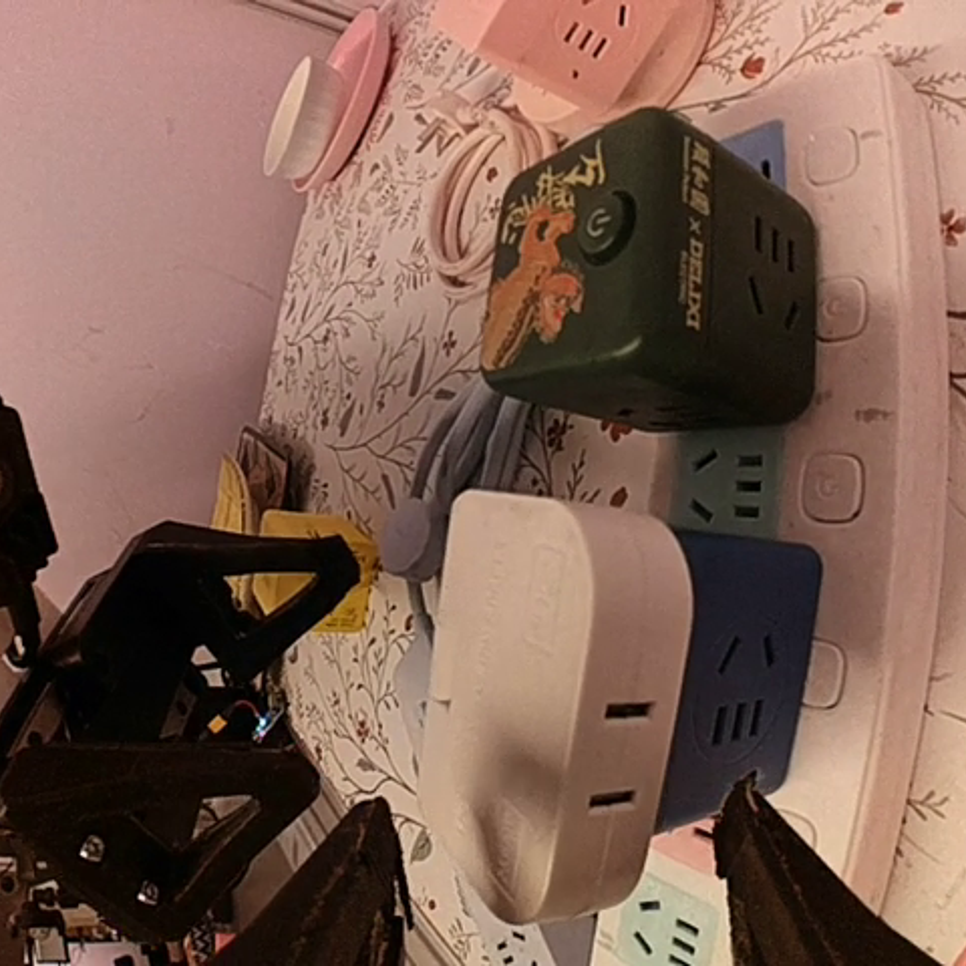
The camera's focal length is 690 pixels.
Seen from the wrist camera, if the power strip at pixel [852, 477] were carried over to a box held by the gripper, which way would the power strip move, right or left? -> Left
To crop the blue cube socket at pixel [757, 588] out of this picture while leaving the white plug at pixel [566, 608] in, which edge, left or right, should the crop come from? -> Right
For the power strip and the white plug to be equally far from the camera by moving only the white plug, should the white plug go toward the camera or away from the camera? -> Away from the camera
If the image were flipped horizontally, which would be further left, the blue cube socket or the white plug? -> The blue cube socket
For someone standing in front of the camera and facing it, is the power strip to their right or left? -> Left
